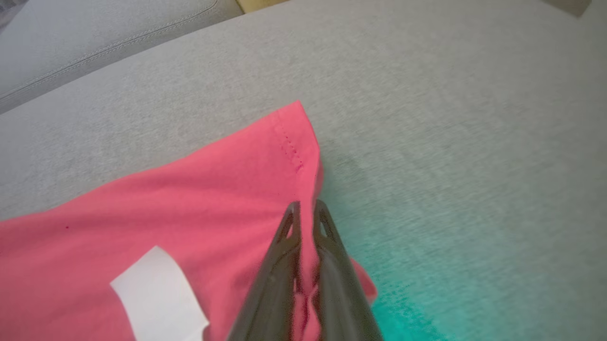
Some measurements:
**Question:** Would you say the red cloth at (189, 203) is behind the spot at (439, 13), depth-wise, from the camera's view? Reply YES or NO.
**Answer:** NO

**Question:** Would you say the spot at (348, 15) is behind the spot at (41, 196), depth-wise, from the camera's view? Reply YES or NO.
**Answer:** YES

**Question:** Would you say the spot at (145, 236) is behind the spot at (459, 15), depth-wise, from the camera's view? Reply YES or NO.
**Answer:** NO

**Question:** Would you say the spot at (41, 237) is behind the spot at (341, 39), depth-wise, from the camera's view? Reply YES or NO.
**Answer:** NO

**Question:** How far is the spot at (348, 15) located from the spot at (41, 237)?
**Answer:** 283 mm

